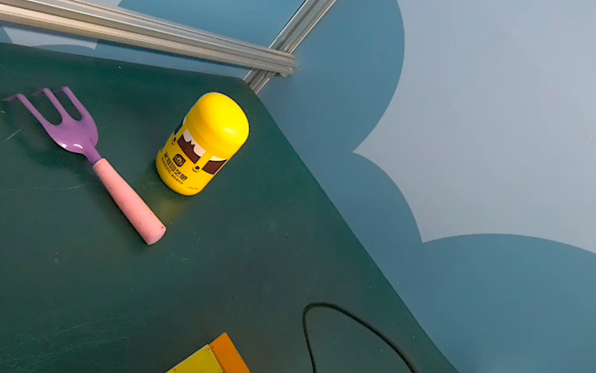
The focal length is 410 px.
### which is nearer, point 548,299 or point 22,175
The closer one is point 22,175.

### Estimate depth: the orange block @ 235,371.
The depth is 39.2 cm.

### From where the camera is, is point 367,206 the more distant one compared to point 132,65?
Yes.

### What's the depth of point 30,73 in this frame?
Roughly 41.6 cm.

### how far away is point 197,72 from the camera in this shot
Looks like 68.4 cm.

